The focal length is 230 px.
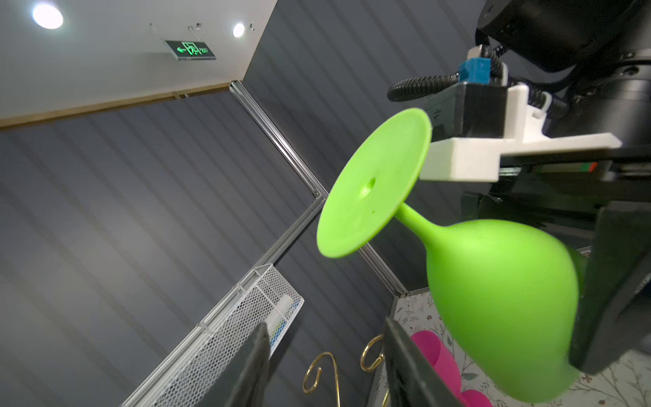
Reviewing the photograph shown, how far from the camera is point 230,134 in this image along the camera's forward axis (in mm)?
722

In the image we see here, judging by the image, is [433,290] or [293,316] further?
[293,316]

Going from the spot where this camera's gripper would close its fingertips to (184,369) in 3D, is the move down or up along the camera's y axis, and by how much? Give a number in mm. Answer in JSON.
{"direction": "down", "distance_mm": 210}

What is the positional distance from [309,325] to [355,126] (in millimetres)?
553

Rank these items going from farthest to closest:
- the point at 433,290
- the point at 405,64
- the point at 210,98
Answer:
the point at 210,98
the point at 405,64
the point at 433,290

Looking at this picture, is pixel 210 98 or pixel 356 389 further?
pixel 210 98

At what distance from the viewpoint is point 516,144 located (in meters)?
0.115

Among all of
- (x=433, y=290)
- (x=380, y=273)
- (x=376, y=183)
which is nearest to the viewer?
(x=376, y=183)

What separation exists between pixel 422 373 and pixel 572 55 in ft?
0.628

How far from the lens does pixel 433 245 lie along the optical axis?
0.121 metres

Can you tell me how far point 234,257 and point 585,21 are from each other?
620 mm

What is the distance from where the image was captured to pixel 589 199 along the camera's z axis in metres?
0.115

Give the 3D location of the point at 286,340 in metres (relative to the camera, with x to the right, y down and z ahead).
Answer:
(-0.098, 0.319, 0.570)

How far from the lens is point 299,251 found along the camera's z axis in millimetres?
708

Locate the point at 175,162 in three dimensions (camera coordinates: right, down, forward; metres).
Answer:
(-0.376, -0.097, 0.572)

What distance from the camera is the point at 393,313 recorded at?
2.692 ft

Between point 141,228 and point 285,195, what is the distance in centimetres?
39.5

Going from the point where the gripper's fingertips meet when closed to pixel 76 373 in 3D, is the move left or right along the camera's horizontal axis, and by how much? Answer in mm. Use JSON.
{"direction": "left", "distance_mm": 379}

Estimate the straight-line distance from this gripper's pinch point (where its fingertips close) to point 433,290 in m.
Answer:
0.077

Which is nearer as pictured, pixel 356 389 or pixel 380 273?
pixel 356 389

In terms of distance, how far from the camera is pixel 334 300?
2.351ft

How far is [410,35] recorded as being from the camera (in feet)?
1.739

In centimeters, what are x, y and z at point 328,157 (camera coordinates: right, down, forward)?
(1.0, -14.8, 78.5)

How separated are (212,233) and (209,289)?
0.399 ft

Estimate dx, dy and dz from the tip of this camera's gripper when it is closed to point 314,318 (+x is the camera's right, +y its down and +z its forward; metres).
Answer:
(-0.031, 0.252, 0.550)

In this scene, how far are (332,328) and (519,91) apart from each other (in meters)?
0.687

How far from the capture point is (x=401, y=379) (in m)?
0.073
